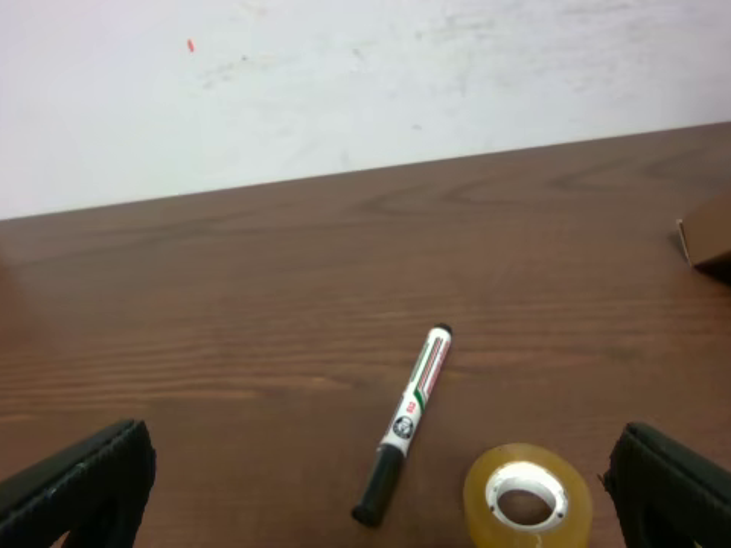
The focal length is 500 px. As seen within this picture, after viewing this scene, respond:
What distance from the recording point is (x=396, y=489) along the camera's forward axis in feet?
0.83

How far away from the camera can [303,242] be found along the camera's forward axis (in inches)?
19.05

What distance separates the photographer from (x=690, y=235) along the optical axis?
369 millimetres

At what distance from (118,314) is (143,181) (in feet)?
0.82

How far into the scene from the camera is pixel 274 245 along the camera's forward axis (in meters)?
0.49

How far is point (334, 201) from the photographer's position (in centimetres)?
54.8

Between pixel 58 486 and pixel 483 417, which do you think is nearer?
pixel 58 486

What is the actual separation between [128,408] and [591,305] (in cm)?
32.5

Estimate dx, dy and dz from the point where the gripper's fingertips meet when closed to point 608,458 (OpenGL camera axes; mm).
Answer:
(123, -60, -152)

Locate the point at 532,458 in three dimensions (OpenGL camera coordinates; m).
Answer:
(0.079, -0.088, -0.231)

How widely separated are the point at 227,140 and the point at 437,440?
0.45 meters

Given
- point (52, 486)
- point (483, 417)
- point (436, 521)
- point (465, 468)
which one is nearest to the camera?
point (52, 486)

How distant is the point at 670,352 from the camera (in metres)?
0.30

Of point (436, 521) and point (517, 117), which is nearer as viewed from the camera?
point (436, 521)

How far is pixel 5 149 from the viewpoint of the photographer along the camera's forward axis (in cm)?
60.6

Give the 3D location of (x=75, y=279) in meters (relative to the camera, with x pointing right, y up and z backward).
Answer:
(-0.289, -0.005, -0.497)

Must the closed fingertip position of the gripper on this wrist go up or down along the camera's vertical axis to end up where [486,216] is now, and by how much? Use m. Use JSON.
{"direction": "up", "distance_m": 0.088}

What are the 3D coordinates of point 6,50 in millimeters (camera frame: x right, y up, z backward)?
(-391, 243, -542)

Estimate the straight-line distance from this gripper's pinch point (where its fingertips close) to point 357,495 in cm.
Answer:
17.8

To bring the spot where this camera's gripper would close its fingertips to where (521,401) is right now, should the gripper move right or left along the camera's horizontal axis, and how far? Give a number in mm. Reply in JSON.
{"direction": "right", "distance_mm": 90}

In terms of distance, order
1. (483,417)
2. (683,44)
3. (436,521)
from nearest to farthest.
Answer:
(436,521) < (483,417) < (683,44)

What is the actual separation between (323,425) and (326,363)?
0.175 ft

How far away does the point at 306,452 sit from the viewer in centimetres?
28.1

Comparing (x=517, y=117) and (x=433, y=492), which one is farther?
(x=517, y=117)

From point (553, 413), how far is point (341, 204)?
1.085 feet

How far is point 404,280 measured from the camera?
40.4 cm

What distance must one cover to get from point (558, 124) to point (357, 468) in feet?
1.54
